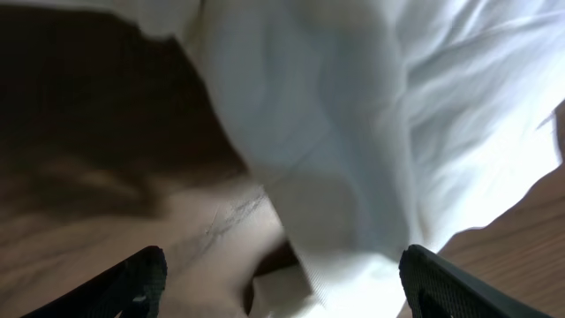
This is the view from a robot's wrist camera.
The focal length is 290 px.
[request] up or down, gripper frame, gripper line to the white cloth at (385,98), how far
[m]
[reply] 0.047 meters up
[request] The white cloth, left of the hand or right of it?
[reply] right
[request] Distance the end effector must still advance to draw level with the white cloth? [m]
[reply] approximately 0.031 meters
